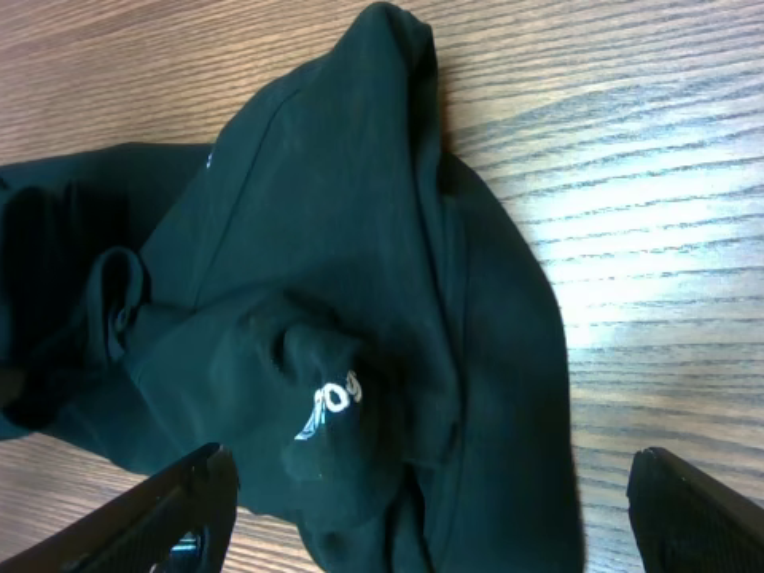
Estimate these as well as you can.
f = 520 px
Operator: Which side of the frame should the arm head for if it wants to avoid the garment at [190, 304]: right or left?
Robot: right
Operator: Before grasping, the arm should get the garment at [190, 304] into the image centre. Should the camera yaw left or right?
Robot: left
